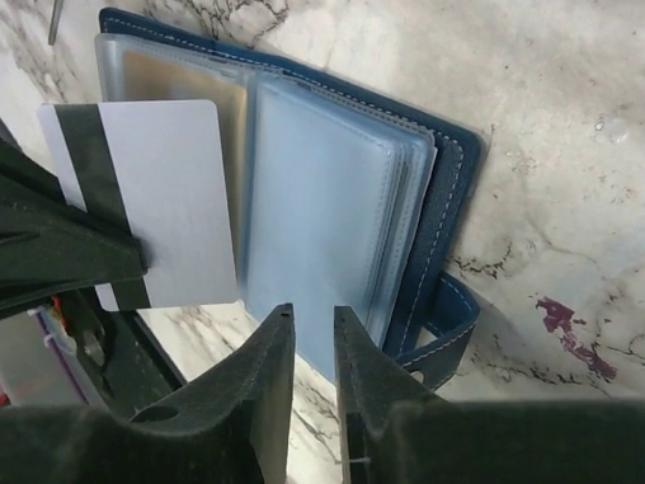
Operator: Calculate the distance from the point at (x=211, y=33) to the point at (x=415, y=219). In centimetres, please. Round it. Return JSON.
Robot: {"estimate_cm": 11}
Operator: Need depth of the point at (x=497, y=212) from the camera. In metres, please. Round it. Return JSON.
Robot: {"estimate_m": 0.13}
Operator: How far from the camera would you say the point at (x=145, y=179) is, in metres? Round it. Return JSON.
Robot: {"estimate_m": 0.17}
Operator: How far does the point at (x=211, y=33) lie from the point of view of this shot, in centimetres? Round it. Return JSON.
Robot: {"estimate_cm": 19}
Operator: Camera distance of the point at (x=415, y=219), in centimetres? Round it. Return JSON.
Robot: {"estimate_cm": 14}
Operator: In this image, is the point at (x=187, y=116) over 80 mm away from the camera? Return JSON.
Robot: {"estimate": true}
